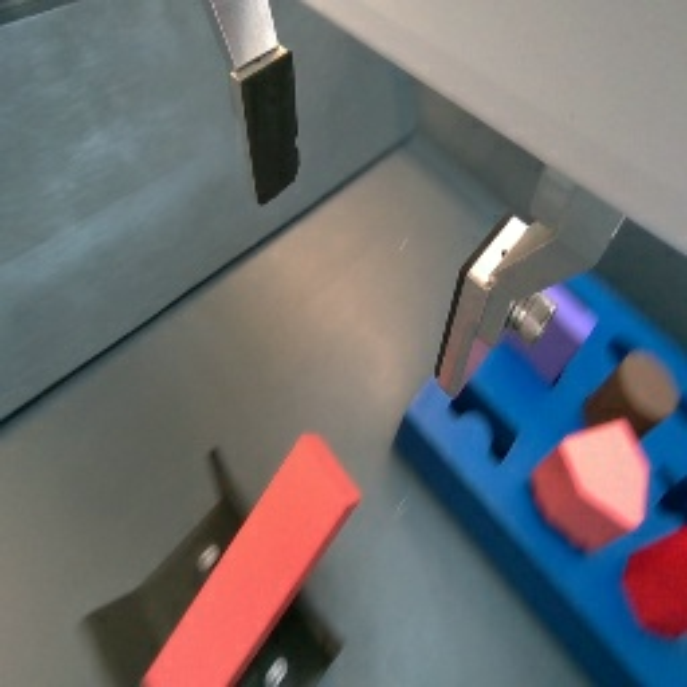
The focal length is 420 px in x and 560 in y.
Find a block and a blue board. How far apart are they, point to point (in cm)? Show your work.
Block: at (256, 564), depth ≈ 23.5 cm
Blue board: at (511, 497), depth ≈ 30.5 cm
Gap in the image plane ≈ 17.4 cm
Depth gap = 30.5 - 23.5 = 7.0 cm
Total distance = √(gap in the image plane² + depth gap²) = √(17.4² + 7.0²) = 18.8 cm
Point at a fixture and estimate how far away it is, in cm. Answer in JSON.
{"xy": [156, 613], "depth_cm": 28.5}
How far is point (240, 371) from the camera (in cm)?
38.1
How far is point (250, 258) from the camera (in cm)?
44.0
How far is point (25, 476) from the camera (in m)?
0.319
